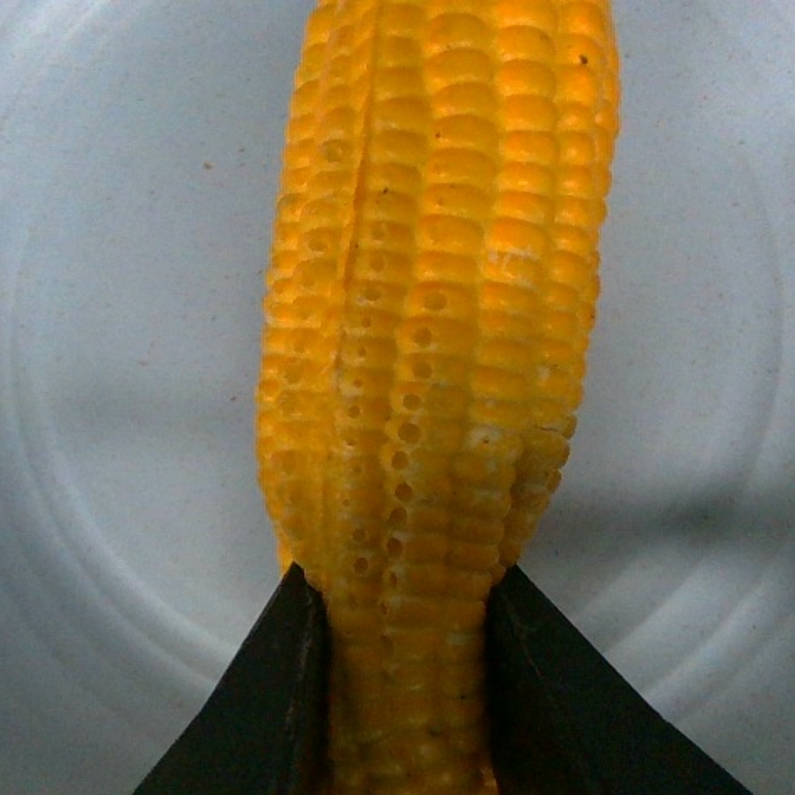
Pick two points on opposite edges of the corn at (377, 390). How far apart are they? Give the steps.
Physical size: about 4.2 cm
Opposite edges: (260, 376), (574, 415)
Size in pixels = sqrt((574 - 260)^2 + (415 - 376)^2) = 316 px
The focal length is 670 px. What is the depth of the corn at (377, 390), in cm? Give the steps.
Depth = focal length * physical size / size in pixels = 670 * 4.2 / 316 = 8.9 cm
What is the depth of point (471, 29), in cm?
8.2
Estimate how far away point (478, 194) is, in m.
0.08
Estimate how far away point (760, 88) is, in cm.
11.2
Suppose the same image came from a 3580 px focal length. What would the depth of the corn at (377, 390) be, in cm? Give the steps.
Depth = focal length * physical size / size in pixels = 3580 * 4.2 / 316 = 47.6 cm
